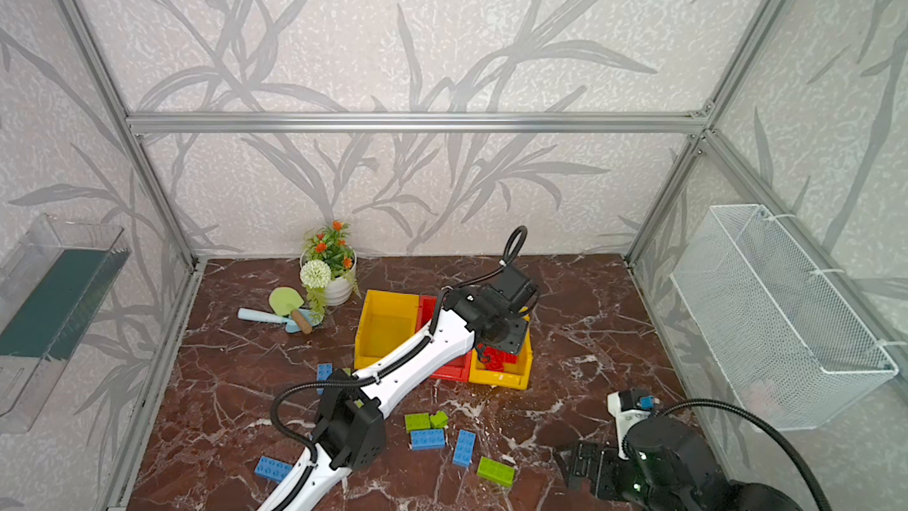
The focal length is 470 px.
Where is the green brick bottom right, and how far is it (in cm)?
(498, 473), 85.9 cm
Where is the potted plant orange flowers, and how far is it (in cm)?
(328, 268), 101.0 cm
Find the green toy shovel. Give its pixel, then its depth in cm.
(284, 302), 113.9 cm
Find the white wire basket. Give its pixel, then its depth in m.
(807, 368), 0.617 m
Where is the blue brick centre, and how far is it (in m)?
(423, 439), 0.905 m
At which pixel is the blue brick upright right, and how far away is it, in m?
(464, 445), 0.897 m
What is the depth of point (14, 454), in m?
0.710
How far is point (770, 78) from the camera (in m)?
0.831
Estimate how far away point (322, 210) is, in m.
1.162
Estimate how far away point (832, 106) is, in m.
0.721
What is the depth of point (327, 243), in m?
1.037
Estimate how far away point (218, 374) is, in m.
1.017
